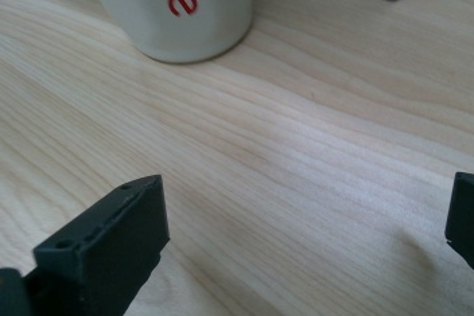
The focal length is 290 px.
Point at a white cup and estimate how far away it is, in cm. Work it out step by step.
Pixel: (181, 30)
Edge pixels: (125, 31), (245, 31)
Size in pixels = 245 - 125 = 120 px
Physical size ≈ 5.8 cm
Distance from the camera = focal length · physical size / size in pixels = 290 · 5.8 / 120 = 14.0 cm
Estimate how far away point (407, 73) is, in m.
0.146
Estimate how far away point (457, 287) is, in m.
0.099
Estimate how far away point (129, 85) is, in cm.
14.5
